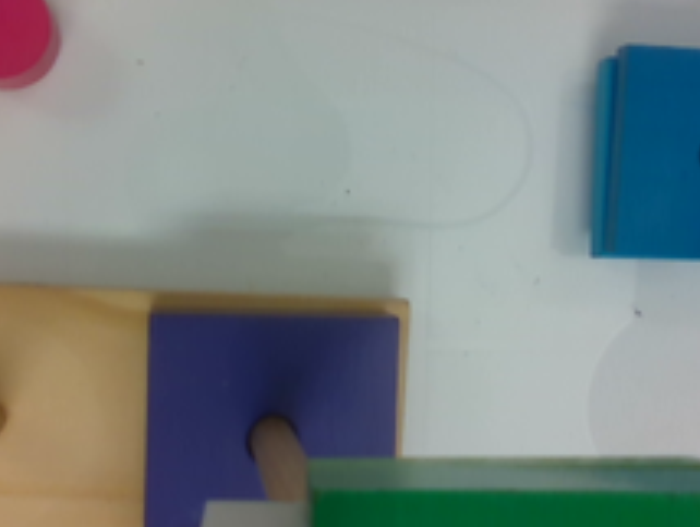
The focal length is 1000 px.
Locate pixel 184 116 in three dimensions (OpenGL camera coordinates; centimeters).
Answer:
(-5.7, 5.1, -34.2)

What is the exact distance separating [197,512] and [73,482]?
0.044m

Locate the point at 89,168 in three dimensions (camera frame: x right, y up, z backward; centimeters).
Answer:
(-8.9, 3.2, -33.8)

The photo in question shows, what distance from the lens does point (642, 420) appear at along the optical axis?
1.220 feet

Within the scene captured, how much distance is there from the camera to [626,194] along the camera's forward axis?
1.114 ft

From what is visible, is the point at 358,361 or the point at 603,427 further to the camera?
the point at 603,427

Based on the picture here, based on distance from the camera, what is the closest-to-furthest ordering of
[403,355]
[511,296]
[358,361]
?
[358,361] < [403,355] < [511,296]

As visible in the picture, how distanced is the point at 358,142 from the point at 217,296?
0.073 meters

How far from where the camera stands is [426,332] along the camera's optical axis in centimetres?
35.8

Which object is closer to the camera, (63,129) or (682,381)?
(63,129)

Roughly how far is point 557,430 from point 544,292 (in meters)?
0.050

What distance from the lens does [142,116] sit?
340mm

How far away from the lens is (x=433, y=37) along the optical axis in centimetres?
35.4

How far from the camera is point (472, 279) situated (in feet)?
1.181

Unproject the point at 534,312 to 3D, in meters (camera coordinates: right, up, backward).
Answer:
(0.066, -0.018, -0.364)

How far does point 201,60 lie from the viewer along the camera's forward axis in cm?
34.2

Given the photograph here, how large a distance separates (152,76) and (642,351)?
200 mm

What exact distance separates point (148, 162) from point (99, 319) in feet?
0.190

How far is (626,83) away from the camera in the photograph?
338 millimetres

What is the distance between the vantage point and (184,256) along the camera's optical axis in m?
0.344

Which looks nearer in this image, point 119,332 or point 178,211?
point 119,332

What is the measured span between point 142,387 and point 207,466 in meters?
0.035

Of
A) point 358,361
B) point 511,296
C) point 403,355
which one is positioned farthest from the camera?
point 511,296
